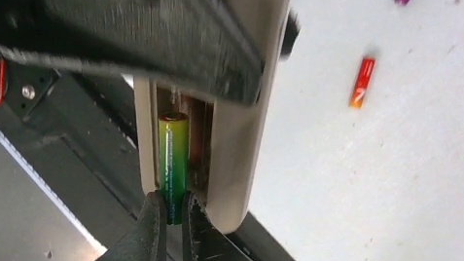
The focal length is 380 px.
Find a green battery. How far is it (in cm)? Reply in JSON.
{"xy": [171, 124], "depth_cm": 13.0}
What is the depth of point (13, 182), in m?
0.468
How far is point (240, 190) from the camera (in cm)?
14.4
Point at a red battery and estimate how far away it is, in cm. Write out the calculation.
Location: (368, 61)
Endpoints: (354, 107), (370, 56)
Size in the image = √((370 − 354)² + (107 − 56)²) = 53 px
Actual size ≈ 4.4 cm
Depth = focal length × actual size / size in the image = 380 × 4.4 / 53 = 31.5 cm
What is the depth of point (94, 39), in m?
0.113
